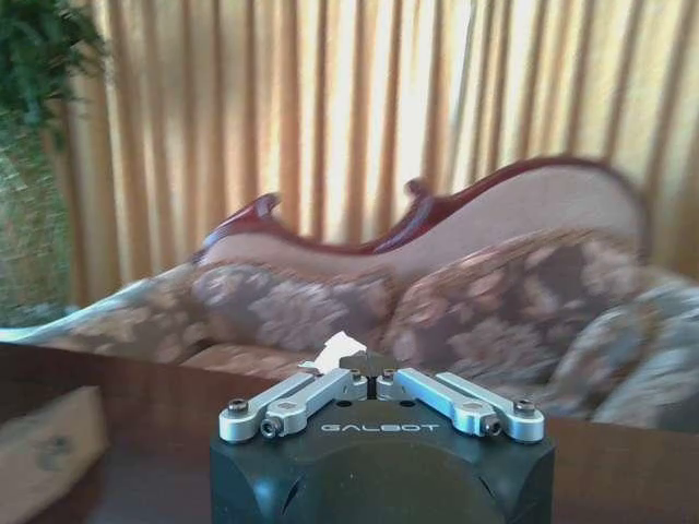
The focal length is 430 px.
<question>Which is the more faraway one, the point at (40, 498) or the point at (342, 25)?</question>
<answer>The point at (342, 25)</answer>
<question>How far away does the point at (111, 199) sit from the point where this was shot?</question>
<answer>236 centimeters</answer>
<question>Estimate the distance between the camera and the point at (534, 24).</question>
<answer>185 centimeters</answer>
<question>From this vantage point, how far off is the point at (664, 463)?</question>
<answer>37 centimeters</answer>
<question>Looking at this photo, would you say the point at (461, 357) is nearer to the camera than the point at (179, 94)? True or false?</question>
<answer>True</answer>
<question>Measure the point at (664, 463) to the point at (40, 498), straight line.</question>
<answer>50 centimeters</answer>
